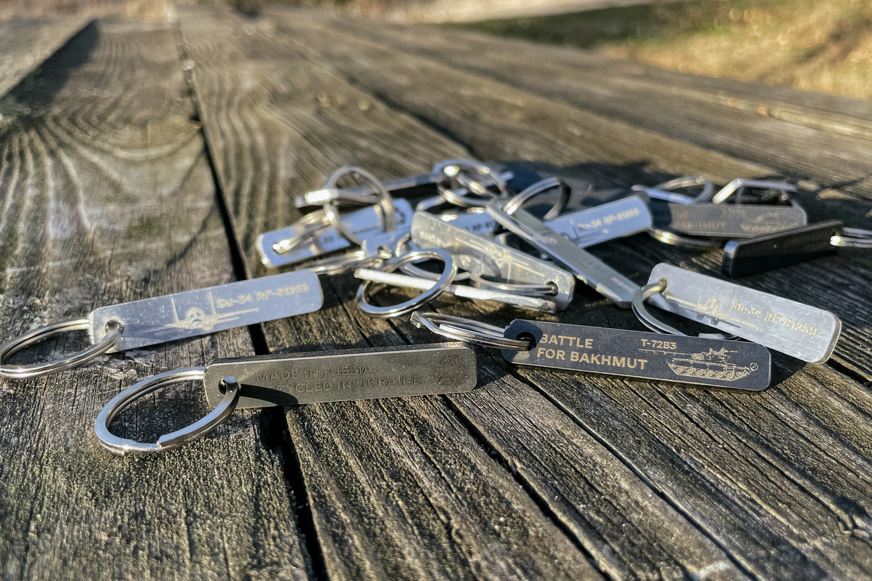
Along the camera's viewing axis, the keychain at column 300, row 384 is 0.19 m out.
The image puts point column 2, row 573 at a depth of 0.15 m.
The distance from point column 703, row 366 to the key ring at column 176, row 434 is 0.11 m.
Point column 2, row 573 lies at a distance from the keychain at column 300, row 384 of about 0.06 m.
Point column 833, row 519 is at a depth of 0.16 m.
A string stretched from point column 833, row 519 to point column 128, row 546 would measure 0.12 m.
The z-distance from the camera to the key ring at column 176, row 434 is 0.18 m.
